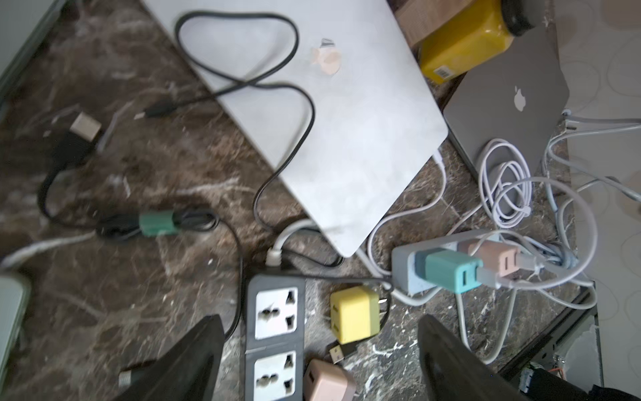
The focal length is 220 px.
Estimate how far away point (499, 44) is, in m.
0.22
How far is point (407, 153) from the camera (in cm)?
25.7
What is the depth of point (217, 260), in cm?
19.0
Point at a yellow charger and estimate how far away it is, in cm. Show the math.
Pixel: (355, 308)
Endpoints: (330, 316), (379, 312)
Apparent span = sqrt((379 - 330)^2 + (316 - 312)^2) = 49 px
Physical span: about 5.0 cm
Distance from the camera = focal length * physical span / apparent span = 220 * 5.0 / 49 = 22.4 cm
